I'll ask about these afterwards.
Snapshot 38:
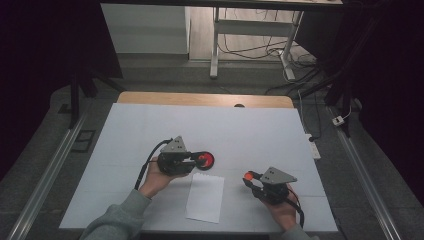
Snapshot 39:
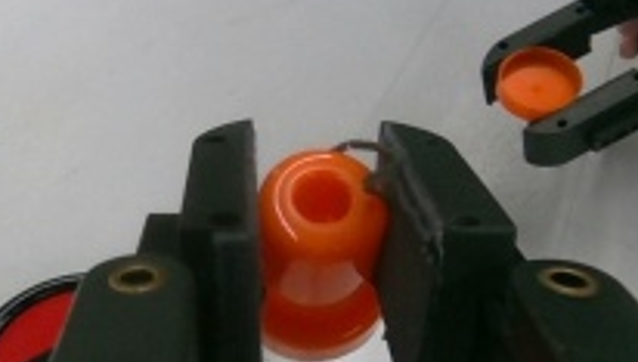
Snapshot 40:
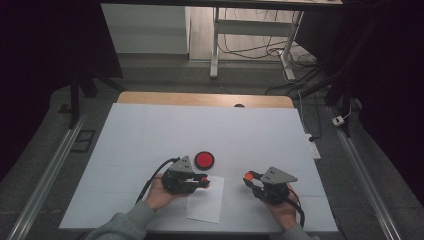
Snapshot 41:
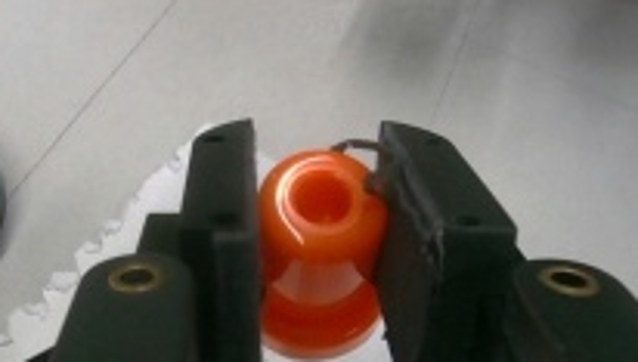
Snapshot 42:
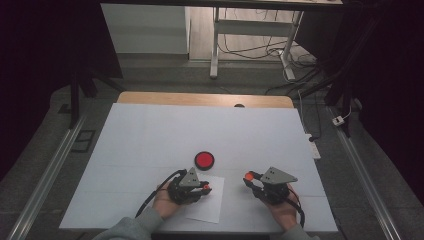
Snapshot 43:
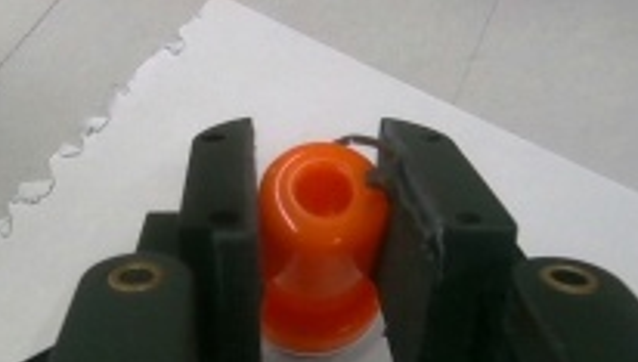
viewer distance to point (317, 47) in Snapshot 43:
0.151 meters
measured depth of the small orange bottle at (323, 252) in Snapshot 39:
0.095 meters
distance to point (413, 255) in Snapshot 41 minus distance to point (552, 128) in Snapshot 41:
-0.139 meters
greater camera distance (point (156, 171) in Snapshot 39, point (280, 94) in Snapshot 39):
Point (280, 94) in Snapshot 39
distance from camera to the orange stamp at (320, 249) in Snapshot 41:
0.097 meters
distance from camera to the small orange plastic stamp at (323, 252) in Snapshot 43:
0.094 meters
